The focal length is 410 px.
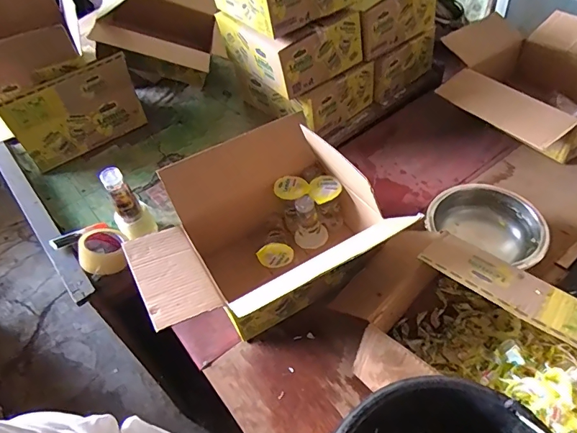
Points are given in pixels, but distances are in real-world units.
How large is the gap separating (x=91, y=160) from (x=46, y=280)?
0.84 metres

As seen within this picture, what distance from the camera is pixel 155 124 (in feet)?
4.01

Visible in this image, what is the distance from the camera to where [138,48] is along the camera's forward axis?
1115 mm

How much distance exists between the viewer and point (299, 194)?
0.88m

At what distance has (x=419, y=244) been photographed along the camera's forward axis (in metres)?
0.77

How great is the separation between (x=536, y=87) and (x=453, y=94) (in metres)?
0.28

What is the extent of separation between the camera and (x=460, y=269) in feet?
2.16

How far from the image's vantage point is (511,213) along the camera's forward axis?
87.5 centimetres

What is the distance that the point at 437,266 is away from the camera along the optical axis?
0.65 meters

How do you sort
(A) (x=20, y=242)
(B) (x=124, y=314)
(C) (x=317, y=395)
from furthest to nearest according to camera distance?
(A) (x=20, y=242) > (B) (x=124, y=314) > (C) (x=317, y=395)

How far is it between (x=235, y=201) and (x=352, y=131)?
1.556ft

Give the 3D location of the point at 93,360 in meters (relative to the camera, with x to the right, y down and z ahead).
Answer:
(-0.726, 0.536, 1.539)

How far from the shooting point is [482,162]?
1.04m

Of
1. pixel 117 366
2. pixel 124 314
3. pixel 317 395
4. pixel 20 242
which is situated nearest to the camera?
pixel 317 395

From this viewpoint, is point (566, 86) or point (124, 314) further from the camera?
point (566, 86)

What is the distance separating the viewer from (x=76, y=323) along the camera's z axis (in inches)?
62.99

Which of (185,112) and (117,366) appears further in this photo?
(117,366)

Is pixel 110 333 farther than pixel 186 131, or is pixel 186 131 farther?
pixel 110 333

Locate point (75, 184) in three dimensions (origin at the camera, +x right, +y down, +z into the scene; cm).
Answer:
(-54.8, -8.2, 106.5)

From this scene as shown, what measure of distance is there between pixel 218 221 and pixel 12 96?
0.57 meters

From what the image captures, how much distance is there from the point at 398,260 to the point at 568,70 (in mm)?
800

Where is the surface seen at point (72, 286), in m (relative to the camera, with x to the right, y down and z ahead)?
(-0.433, 0.141, 0.830)

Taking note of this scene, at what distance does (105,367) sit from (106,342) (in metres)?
0.09
